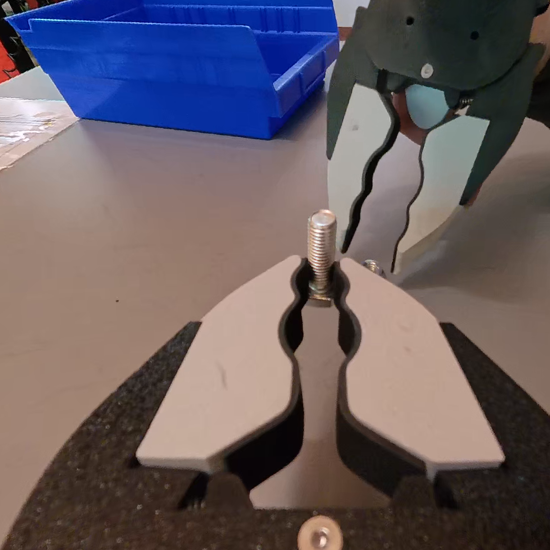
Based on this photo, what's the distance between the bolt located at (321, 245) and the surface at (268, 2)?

0.496 metres.

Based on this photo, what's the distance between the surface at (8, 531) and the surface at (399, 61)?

0.271 metres.

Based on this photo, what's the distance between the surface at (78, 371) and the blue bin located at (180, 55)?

0.298 metres.

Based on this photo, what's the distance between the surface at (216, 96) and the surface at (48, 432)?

0.323 metres.

